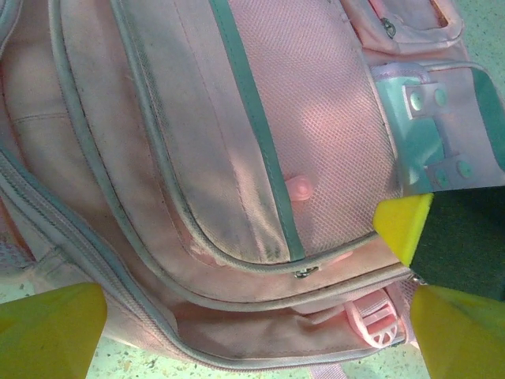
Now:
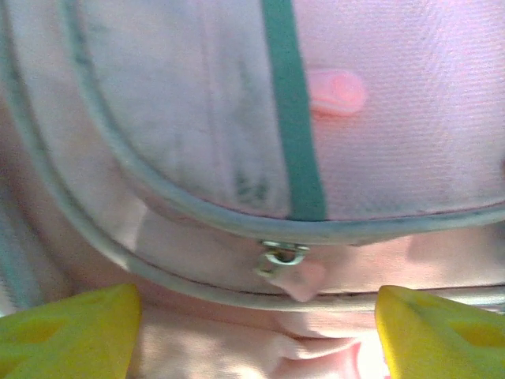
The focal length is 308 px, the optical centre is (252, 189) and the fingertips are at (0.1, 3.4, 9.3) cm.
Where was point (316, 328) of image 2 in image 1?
[313, 308]
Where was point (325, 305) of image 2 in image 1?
[314, 296]
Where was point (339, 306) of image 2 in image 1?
[322, 295]
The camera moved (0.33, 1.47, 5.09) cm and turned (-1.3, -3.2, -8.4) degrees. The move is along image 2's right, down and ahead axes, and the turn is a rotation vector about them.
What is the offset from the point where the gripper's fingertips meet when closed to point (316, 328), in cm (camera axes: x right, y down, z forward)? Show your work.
Match in image 1: (313, 308)
Lens distortion: too large to triangulate
Estimated depth: about 11.9 cm
Right of the camera = (x - centre x) * depth / focal length = (316 - 252) * 11.9 / 308 = 2.5 cm
Down from the camera = (y - centre y) * depth / focal length = (328 - 189) * 11.9 / 308 = 5.4 cm
Offset = (right, down, depth) - fingertips = (2.5, 5.4, 11.9) - (0.1, 3.4, 9.3) = (2.4, 2.0, 2.6) cm
Is that point where the fingertips would close? no
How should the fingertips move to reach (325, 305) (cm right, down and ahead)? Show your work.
Match in image 1: (314, 296)
Lens distortion: small
With the camera's turn undone = (314, 296) rotated by (1.3, 3.2, 8.4) degrees = (316, 299)
Parallax in x = 316 - 325 = -9 px, too small to triangulate
Estimated depth: about 11.2 cm
Right of the camera = (x - centre x) * depth / focal length = (325 - 252) * 11.2 / 308 = 2.7 cm
Down from the camera = (y - centre y) * depth / focal length = (305 - 189) * 11.2 / 308 = 4.2 cm
Offset = (right, down, depth) - fingertips = (2.7, 4.2, 11.2) - (0.1, 3.4, 9.3) = (2.6, 0.8, 1.9) cm
Is that point where the fingertips would close? maybe
